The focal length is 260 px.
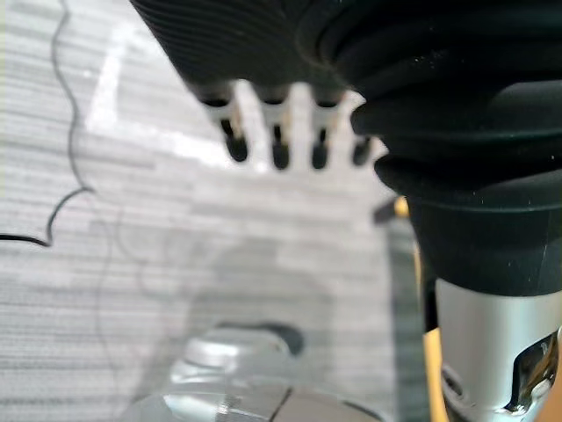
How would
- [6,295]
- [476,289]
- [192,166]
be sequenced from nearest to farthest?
[476,289], [6,295], [192,166]

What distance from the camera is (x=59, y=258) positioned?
0.476 metres

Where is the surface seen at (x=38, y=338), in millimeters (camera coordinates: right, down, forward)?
(-410, 191, 434)

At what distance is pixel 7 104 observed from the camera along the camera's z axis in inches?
20.59

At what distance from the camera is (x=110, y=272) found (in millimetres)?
496

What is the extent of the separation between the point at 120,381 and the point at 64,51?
2.306 feet

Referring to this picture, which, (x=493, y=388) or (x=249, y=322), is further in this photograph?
(x=249, y=322)

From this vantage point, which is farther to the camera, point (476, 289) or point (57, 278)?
point (57, 278)

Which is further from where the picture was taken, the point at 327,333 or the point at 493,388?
the point at 327,333

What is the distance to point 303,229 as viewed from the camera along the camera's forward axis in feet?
2.120

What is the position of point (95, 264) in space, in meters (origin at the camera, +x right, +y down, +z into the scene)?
(-0.356, 0.080, 0.492)

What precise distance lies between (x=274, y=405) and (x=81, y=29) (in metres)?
0.873

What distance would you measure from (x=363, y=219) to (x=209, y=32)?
0.671 m

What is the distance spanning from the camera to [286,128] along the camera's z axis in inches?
7.20

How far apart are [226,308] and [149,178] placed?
319 mm

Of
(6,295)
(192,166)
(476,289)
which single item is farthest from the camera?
(192,166)

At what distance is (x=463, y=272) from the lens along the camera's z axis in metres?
0.069

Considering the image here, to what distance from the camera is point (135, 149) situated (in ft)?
1.903

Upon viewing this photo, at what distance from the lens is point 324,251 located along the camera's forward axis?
2.116 feet

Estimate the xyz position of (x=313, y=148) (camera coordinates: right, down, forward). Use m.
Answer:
(0.015, -0.048, 0.177)

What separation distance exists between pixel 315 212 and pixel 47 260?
1.763 feet

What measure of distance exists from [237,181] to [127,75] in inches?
14.10

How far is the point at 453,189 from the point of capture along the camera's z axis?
0.058 meters
